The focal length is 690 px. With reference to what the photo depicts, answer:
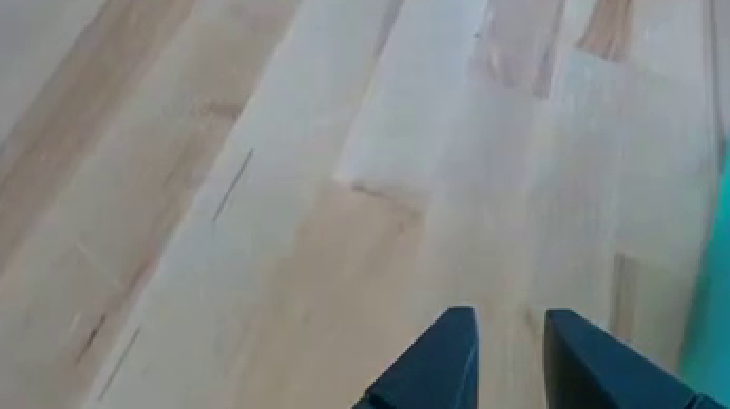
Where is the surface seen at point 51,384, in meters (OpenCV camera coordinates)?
(-0.098, 0.058, 0.232)

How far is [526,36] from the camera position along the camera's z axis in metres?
0.371

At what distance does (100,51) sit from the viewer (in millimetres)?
313

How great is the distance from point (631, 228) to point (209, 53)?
209 millimetres

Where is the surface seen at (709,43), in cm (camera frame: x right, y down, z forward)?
(21.2, -10.0, 40.0)

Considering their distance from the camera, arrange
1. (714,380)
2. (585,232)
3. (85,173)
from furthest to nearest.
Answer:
(585,232)
(85,173)
(714,380)

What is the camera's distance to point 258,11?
344 millimetres

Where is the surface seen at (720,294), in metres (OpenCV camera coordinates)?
(0.143, 0.036, 0.259)

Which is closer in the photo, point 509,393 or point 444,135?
point 509,393

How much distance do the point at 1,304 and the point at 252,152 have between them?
10.5cm

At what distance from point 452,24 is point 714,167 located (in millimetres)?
157

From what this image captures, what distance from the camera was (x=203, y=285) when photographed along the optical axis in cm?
25.9

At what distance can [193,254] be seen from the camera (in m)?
0.266

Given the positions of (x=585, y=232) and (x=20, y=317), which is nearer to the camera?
(x=20, y=317)

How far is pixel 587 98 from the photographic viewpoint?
1.156ft

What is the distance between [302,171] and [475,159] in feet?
0.261

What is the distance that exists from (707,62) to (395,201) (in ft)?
0.754

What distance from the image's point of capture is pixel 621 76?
1.202 ft

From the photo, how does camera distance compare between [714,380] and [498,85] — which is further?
[498,85]

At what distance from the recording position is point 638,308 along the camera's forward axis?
0.284 m

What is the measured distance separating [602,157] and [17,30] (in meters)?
0.266

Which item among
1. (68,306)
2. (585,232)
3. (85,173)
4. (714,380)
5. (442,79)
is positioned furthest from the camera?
(442,79)

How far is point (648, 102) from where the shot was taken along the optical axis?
0.359m
